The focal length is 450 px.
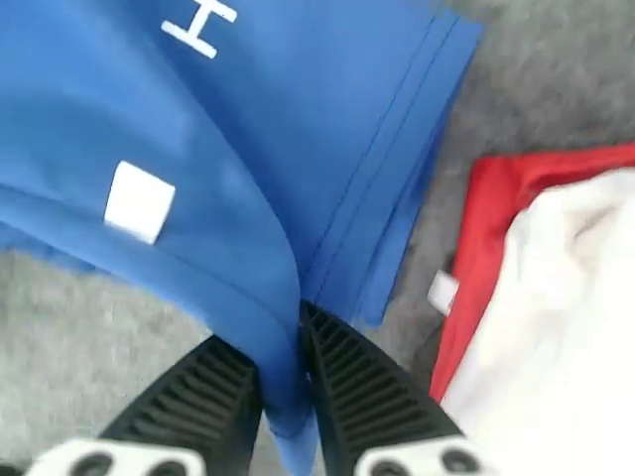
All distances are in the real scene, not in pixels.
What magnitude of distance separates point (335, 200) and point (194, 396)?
3.19 inches

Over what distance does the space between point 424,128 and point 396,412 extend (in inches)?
3.81

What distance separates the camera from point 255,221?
123 millimetres

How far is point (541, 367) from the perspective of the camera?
0.485ft

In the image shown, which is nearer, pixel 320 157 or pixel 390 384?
pixel 390 384

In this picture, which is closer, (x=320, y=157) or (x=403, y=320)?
(x=320, y=157)

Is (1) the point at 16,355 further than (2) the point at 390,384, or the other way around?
(1) the point at 16,355

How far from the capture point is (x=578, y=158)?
15.6 cm

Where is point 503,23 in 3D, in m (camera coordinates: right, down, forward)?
(0.065, -0.080, 0.166)

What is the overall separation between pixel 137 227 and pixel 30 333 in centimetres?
16.3

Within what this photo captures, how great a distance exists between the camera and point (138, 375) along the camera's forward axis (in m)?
0.242

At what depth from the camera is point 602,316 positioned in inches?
5.36

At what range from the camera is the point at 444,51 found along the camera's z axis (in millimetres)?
150

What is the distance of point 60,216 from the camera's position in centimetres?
11.4

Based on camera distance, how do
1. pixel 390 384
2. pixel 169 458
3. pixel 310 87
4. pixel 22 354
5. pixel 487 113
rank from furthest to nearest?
1. pixel 22 354
2. pixel 487 113
3. pixel 310 87
4. pixel 390 384
5. pixel 169 458

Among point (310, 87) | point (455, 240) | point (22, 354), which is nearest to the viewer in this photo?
point (310, 87)

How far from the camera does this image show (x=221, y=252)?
0.393ft

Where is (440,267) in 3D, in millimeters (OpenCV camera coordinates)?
(53, 14, 209)

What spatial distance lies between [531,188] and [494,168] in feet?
0.058

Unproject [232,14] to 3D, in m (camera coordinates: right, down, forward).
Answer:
(-0.030, -0.072, 0.145)

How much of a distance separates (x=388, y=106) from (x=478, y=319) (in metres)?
0.092

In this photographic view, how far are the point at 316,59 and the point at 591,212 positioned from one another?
0.102m

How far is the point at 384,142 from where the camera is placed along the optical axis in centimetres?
15.1
